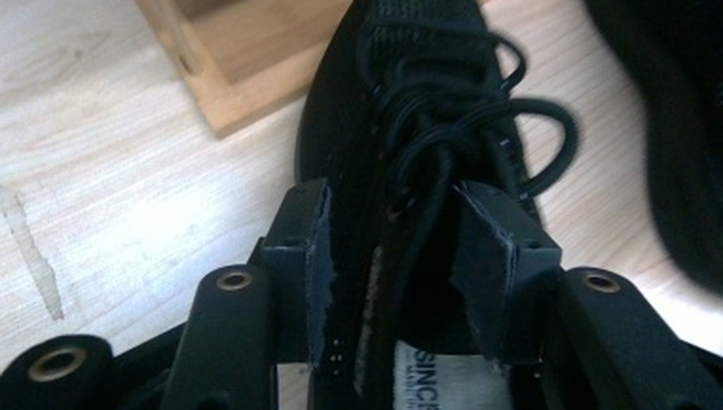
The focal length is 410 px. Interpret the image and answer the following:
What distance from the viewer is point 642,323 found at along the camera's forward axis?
6.2 cm

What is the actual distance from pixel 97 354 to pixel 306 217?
0.044m

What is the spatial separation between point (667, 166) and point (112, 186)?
283mm

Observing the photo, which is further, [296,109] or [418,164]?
[296,109]

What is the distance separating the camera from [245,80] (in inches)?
8.76

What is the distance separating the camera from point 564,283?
7.3cm

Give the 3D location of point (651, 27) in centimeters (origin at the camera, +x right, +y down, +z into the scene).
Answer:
(15.8, -9.7, 22.4)

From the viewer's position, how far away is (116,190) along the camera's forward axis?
20.7cm

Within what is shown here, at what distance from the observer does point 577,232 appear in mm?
211

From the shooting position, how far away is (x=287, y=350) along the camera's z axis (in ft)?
0.264

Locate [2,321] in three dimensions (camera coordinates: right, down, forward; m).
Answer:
(-0.162, 0.053, 0.182)

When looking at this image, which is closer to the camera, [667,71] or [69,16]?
[667,71]

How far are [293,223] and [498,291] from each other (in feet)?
0.141

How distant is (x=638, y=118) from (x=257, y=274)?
0.251 m

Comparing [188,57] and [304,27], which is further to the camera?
[304,27]

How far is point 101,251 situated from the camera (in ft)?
0.641

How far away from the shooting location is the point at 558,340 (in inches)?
2.88
